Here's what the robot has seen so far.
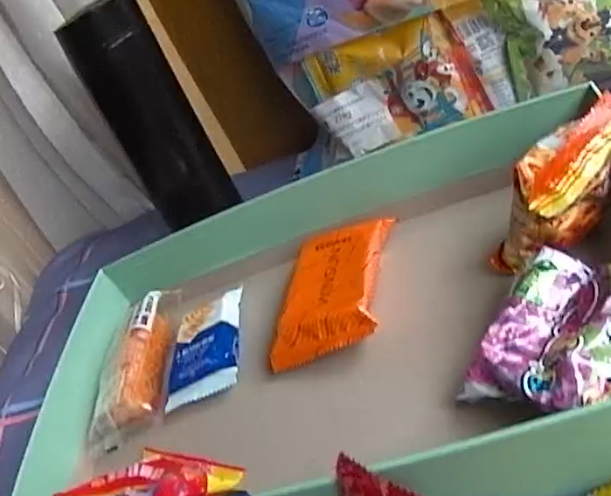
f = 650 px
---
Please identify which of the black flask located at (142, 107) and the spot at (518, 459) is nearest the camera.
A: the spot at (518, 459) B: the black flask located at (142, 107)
A: the spot at (518, 459)
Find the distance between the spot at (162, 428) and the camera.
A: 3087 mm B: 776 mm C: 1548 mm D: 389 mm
D: 389 mm
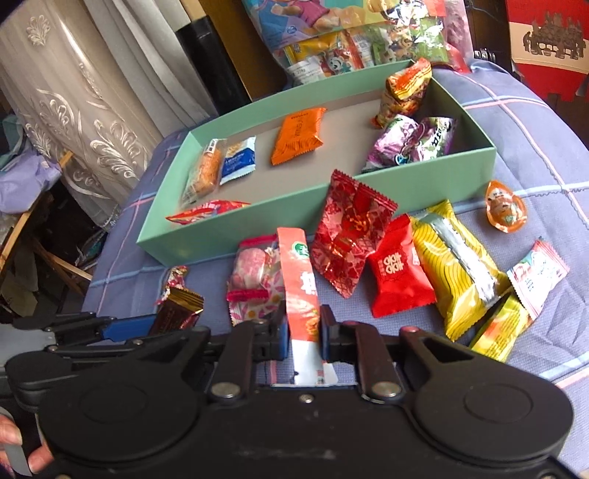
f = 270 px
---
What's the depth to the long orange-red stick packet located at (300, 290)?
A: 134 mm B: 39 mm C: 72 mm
A: 134 mm
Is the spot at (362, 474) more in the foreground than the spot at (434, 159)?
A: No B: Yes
B: Yes
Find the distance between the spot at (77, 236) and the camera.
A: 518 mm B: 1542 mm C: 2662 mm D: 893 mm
D: 893 mm
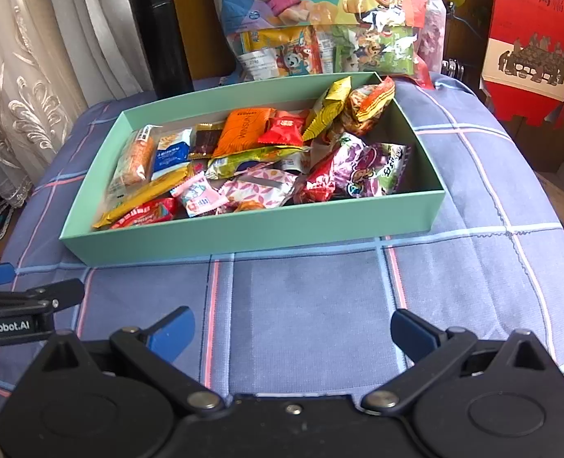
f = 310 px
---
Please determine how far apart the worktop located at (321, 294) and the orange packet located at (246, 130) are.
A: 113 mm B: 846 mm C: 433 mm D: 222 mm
D: 222 mm
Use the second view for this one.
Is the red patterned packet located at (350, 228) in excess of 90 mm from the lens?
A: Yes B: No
A: Yes
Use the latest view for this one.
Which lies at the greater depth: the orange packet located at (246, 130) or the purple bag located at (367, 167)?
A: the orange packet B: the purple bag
A: the orange packet
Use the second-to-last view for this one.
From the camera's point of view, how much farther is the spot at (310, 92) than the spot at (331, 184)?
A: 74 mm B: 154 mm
B: 154 mm
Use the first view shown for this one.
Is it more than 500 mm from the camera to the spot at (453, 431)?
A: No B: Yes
A: No
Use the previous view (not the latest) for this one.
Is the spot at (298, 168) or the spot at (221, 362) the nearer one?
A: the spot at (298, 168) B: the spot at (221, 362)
B: the spot at (221, 362)
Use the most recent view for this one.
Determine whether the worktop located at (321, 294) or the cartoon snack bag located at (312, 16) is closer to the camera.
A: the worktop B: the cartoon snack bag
A: the worktop
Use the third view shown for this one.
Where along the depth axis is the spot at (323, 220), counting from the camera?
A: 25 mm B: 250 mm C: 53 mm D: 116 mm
B: 250 mm
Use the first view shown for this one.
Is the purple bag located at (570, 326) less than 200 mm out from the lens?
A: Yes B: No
B: No
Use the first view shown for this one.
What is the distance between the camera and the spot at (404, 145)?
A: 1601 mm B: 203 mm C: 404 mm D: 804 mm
C: 404 mm
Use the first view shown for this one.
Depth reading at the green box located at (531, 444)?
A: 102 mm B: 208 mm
B: 208 mm
